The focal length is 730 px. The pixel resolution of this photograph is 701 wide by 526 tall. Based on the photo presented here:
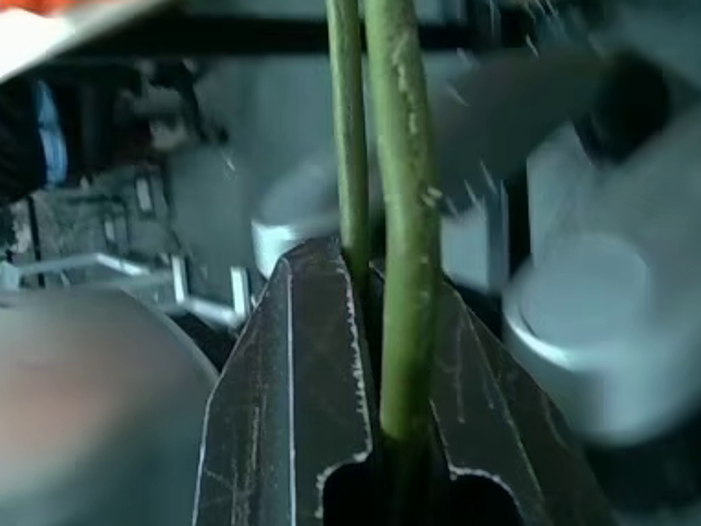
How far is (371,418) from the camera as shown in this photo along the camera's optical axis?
0.204 ft

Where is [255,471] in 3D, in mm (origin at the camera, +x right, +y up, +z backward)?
(-8, -17, -61)

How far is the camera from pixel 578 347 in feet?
0.95

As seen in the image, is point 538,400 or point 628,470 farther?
point 628,470

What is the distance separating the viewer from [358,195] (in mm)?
80

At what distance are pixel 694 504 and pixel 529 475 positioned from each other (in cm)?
29.1

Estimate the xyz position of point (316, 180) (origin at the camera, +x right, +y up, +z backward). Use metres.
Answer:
(-0.024, 0.056, -0.479)

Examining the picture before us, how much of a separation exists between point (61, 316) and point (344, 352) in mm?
251

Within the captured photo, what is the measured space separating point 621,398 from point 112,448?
0.19m

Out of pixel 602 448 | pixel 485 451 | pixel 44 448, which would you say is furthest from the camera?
pixel 602 448

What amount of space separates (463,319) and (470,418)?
13 millimetres

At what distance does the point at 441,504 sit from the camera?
63 millimetres

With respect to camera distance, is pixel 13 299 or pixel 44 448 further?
pixel 13 299

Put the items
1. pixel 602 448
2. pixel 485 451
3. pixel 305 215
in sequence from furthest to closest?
pixel 305 215, pixel 602 448, pixel 485 451

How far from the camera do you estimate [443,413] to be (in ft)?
0.21

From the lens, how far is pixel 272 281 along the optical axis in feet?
0.26

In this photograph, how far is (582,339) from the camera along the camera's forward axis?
291 mm

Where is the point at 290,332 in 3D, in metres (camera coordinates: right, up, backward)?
(-0.006, -0.007, -0.069)

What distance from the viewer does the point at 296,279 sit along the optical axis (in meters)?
0.08

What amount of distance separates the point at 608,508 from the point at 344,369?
0.02 metres

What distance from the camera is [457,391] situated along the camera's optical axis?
66 mm

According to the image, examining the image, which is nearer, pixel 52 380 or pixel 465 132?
pixel 52 380

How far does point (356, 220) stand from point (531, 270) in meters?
0.26
